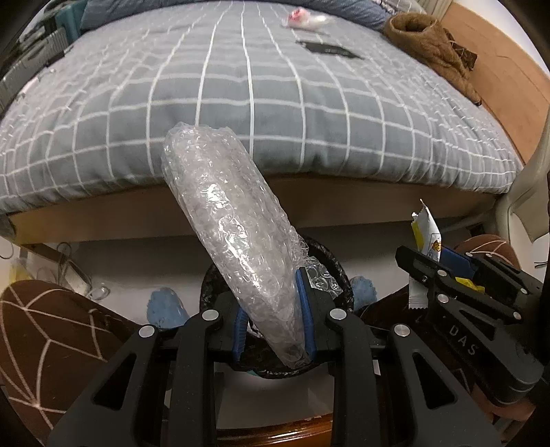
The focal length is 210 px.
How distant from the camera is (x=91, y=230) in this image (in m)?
0.292

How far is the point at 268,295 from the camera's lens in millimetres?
79

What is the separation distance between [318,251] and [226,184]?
33.2 centimetres

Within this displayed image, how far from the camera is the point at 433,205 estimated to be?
401mm

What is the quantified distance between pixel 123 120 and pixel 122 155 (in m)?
0.035

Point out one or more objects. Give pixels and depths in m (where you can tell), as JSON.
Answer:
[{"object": "grey checked cover", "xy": [275, 102], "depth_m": 0.171}, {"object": "wrapper", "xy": [426, 234], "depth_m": 0.131}, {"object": "flat black packet", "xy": [327, 47], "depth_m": 0.257}, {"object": "black liner", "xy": [329, 261], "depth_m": 0.395}, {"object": "brown garment", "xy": [433, 45]}]

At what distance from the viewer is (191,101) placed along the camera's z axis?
6.13 inches

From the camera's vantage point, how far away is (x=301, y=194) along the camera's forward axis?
0.966 feet

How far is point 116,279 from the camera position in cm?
53.2

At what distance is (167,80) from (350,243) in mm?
683

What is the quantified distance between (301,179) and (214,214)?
7.52 inches

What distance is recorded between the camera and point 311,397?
494mm

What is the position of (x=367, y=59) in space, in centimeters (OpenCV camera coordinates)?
(17.9, -31.3, 27.5)

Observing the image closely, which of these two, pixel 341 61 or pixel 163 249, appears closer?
pixel 341 61

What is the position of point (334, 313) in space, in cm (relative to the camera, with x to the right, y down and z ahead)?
(2.4, 3.4, 7.6)

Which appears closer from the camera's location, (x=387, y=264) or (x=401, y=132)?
(x=401, y=132)

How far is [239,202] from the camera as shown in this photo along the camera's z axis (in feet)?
0.304

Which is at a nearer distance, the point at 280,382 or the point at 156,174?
the point at 156,174
